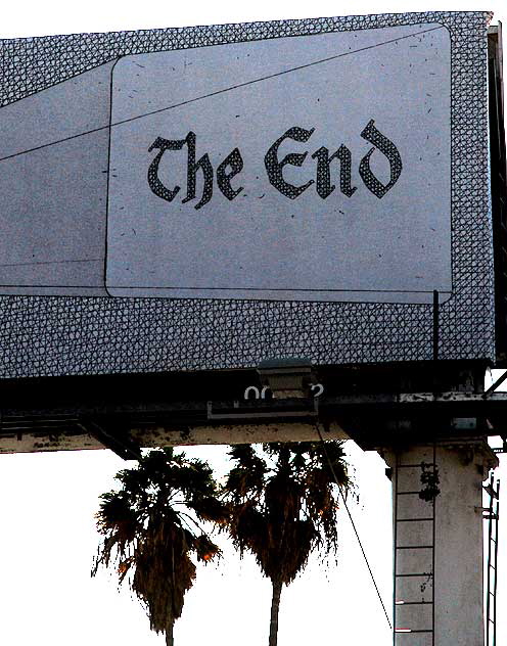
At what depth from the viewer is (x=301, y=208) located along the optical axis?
1169 inches

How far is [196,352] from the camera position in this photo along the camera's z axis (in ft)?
97.0

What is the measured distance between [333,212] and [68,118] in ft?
13.8

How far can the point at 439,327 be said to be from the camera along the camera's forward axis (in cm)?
2898

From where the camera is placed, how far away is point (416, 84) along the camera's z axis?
97.6ft

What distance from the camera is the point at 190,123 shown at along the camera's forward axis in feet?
99.5

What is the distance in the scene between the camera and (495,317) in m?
29.1

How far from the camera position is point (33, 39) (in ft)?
102

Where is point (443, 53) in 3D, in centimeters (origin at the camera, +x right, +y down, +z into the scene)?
(266, -378, 2980)

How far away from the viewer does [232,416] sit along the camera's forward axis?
27844 millimetres

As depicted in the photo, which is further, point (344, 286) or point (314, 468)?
point (314, 468)

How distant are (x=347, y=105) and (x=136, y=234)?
3496 mm

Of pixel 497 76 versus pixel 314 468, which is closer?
pixel 497 76

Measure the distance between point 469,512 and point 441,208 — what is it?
4.21 m

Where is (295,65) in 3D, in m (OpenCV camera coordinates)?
(0.60, -3.65, 30.12)

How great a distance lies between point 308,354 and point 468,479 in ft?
9.16

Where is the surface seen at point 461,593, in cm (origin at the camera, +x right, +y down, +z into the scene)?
(278, 361, 2834)

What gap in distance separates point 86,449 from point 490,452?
6.08 m

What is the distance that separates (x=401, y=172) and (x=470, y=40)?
83.6 inches

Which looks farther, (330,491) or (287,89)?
(330,491)

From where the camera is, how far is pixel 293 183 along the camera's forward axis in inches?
1175
